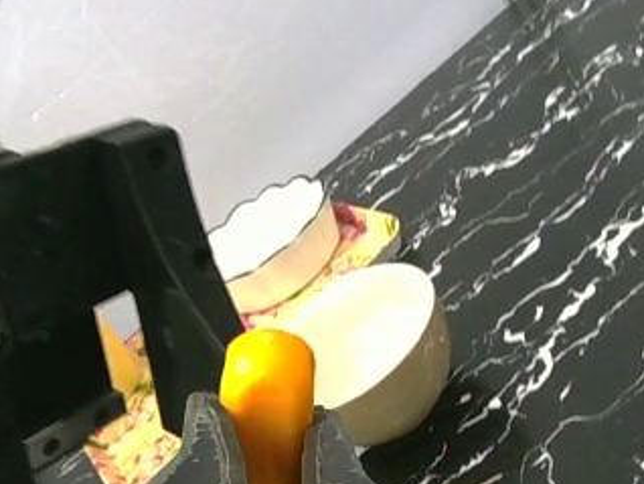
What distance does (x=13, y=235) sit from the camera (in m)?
0.213

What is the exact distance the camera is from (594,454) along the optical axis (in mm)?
365

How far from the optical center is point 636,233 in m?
0.472

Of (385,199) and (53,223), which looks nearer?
(53,223)

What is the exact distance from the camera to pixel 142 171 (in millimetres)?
227

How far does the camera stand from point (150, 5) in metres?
0.770

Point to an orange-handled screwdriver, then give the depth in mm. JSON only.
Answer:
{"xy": [272, 478], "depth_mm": 126}

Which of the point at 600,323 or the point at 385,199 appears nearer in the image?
the point at 600,323

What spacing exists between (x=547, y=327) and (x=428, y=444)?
0.096 metres

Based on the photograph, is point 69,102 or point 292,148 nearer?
point 69,102

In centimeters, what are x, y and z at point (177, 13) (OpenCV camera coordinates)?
(-14.0, -21.8, 78.2)

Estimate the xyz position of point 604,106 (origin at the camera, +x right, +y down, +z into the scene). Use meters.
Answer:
(0.208, -0.099, 0.604)

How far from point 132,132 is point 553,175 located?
0.405m

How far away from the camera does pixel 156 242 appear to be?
22.6cm

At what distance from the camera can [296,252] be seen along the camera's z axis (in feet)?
2.041

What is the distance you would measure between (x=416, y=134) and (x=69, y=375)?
0.560 metres

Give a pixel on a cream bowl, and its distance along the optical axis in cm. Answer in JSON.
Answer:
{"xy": [371, 347], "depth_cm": 48.0}

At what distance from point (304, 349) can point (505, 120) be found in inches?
23.03

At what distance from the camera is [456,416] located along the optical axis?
0.436m
